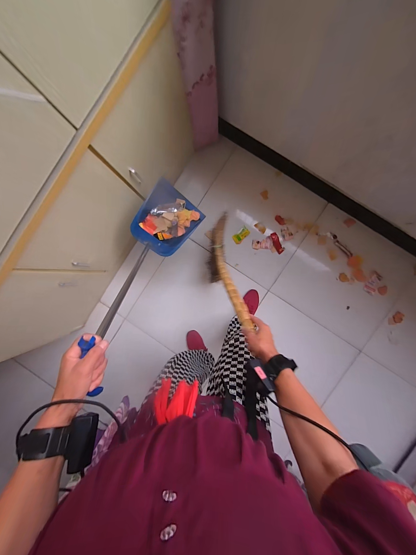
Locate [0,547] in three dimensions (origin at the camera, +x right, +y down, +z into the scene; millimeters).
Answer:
(-237, 309, 238)

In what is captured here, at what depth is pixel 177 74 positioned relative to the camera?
2.298 feet

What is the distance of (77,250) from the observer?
31.90 inches

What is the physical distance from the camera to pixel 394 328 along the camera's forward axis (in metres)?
1.194

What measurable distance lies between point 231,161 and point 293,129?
12.85 inches

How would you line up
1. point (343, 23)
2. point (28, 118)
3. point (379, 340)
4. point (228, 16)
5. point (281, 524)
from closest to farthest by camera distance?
point (281, 524), point (28, 118), point (343, 23), point (228, 16), point (379, 340)

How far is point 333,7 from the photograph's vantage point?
687 mm

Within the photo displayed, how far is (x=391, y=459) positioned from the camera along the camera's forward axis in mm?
1231

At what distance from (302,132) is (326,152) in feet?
0.496

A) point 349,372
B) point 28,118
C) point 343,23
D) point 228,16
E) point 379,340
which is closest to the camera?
point 28,118

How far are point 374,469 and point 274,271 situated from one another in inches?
42.10

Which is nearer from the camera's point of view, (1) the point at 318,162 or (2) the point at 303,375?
(1) the point at 318,162

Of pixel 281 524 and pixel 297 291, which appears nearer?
pixel 281 524

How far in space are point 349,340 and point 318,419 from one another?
1.118m

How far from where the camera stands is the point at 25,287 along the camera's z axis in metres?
0.673

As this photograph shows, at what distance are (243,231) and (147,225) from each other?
0.536 meters

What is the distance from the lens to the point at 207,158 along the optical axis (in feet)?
4.279

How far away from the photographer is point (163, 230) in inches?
37.13

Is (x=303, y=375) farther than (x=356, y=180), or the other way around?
(x=303, y=375)

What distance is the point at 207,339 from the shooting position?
1.267 metres

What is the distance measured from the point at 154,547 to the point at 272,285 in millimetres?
1135

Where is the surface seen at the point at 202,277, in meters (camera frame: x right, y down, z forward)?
(-0.031, -0.001, 1.258)

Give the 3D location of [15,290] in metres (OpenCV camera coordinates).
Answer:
(-0.597, 0.041, 0.648)
